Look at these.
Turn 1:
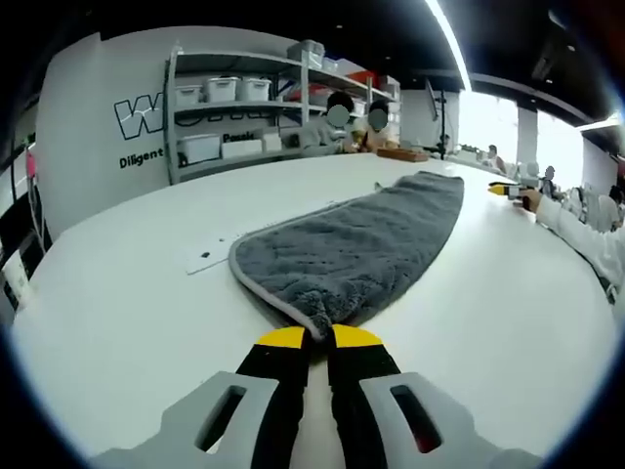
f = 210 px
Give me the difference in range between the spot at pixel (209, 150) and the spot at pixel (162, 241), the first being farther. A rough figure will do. 1.5 m
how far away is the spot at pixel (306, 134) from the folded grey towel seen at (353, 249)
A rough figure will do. 1.6 m
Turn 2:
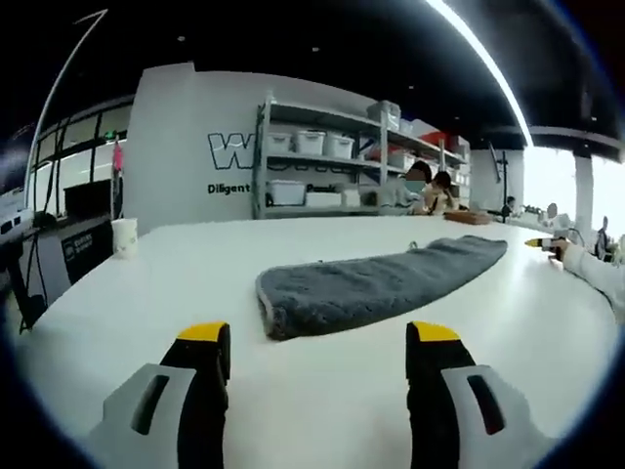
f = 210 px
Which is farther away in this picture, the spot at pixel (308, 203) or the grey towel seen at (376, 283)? The spot at pixel (308, 203)
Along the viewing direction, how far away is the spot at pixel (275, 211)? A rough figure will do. 2.1 m
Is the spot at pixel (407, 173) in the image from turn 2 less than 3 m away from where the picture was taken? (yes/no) Yes
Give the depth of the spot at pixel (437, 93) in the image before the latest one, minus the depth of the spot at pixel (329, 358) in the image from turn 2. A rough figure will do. 4.1 m
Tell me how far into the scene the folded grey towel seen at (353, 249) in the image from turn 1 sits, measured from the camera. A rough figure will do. 0.2 m
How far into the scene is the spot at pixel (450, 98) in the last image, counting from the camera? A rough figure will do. 2.5 m
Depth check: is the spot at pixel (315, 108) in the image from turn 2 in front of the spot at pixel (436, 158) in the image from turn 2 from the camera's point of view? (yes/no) Yes
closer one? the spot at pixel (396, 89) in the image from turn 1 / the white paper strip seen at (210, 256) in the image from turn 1 The white paper strip seen at (210, 256) in the image from turn 1
